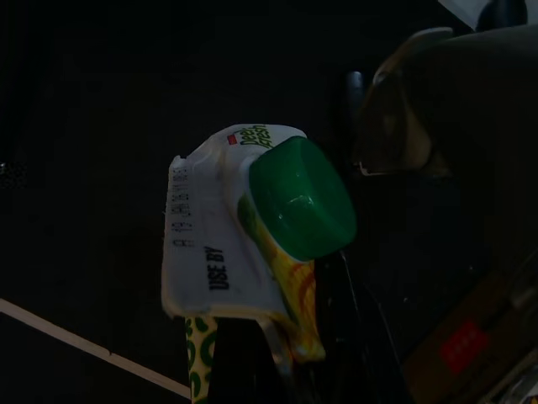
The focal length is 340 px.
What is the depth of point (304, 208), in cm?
6.5
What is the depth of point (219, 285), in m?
0.061
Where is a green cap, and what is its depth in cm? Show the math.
Position in the image: (298, 198)
Opposite edges: (271, 149), (333, 252)
Size in pixels = sqrt((333 - 271)**2 + (252 - 149)**2) = 120 px
Real size ~ 2.5 cm
Distance = focal length * real size / size in pixels = 340 * 2.5 / 120 = 7.1 cm
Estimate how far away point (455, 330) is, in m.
0.729
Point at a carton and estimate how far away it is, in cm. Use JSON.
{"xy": [251, 253], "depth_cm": 6.6}
